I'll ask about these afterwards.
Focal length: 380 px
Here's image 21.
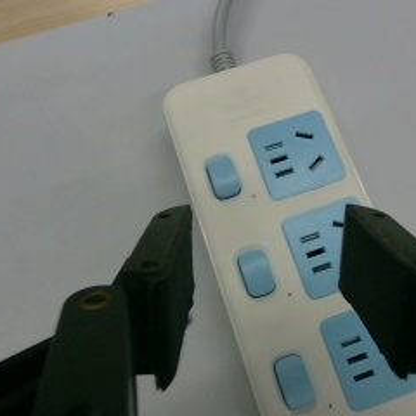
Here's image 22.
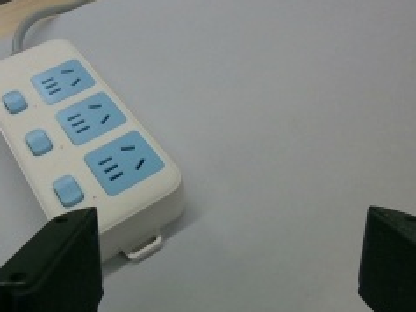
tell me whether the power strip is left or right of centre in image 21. right
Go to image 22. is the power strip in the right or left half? left
